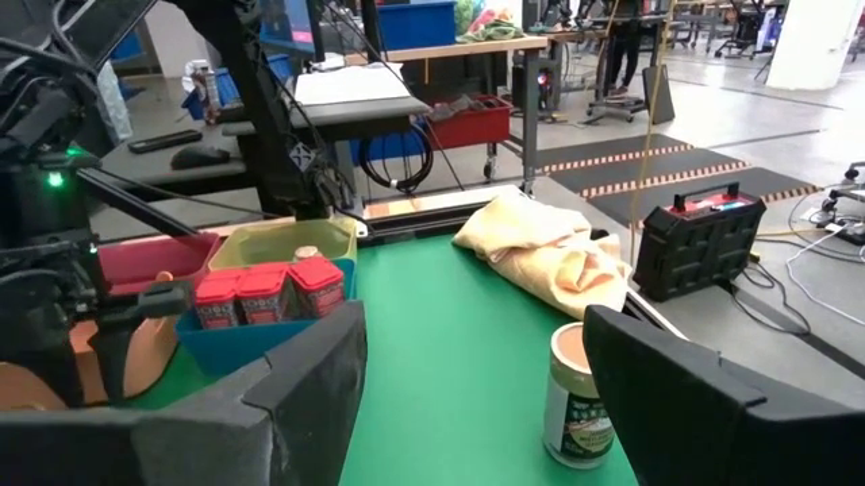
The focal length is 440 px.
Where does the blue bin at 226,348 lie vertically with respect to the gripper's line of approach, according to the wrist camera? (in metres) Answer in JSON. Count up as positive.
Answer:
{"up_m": -0.21}
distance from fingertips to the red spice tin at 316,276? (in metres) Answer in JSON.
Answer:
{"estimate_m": 0.42}
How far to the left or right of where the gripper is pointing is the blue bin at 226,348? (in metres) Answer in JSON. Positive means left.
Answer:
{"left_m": 0.24}
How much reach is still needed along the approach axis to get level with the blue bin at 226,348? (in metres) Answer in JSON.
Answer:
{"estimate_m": 0.30}
